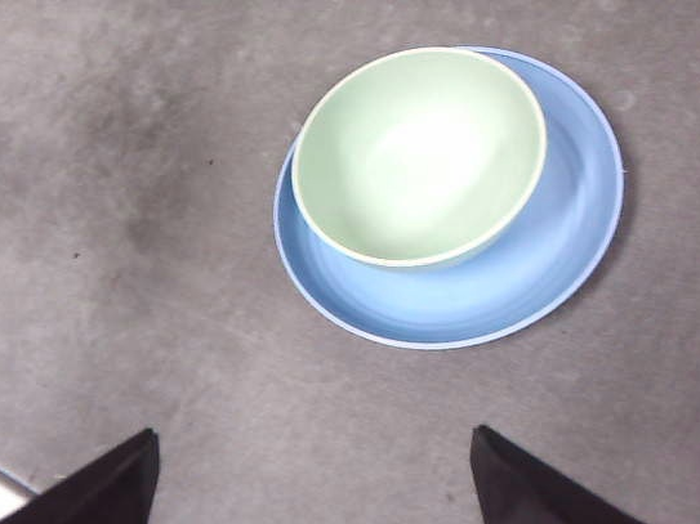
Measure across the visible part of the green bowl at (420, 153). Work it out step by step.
Physical size ≈ 13.9 cm
Edge pixels: (294, 157), (544, 157)
Apparent size = 544 - 294 = 250 px
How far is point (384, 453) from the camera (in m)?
0.33
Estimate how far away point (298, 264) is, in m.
0.36
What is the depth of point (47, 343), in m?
0.42
